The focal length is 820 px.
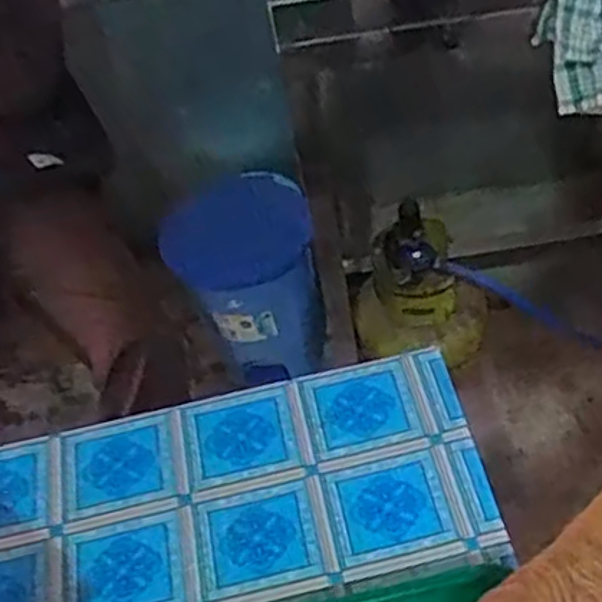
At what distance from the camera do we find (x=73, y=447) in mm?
680

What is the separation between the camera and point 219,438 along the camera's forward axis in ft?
2.170

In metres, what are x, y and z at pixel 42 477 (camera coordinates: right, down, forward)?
(-0.207, 0.145, 0.672)

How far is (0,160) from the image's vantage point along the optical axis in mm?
1274

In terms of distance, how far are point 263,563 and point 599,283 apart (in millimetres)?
1174

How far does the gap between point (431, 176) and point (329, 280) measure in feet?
1.173

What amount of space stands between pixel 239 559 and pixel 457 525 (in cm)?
16.0

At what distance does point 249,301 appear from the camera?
1.449m

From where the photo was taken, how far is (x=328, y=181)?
6.208ft

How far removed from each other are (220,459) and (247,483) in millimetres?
34

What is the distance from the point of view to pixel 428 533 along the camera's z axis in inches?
22.42

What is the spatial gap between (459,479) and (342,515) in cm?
9.1

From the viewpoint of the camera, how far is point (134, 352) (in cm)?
117.1

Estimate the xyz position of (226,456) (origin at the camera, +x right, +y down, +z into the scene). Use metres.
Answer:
(-0.058, 0.124, 0.649)

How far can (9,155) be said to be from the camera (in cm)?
127.1

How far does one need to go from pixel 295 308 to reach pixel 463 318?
302 mm

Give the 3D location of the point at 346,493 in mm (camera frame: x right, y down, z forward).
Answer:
(35, 145, 603)

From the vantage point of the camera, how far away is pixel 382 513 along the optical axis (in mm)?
587
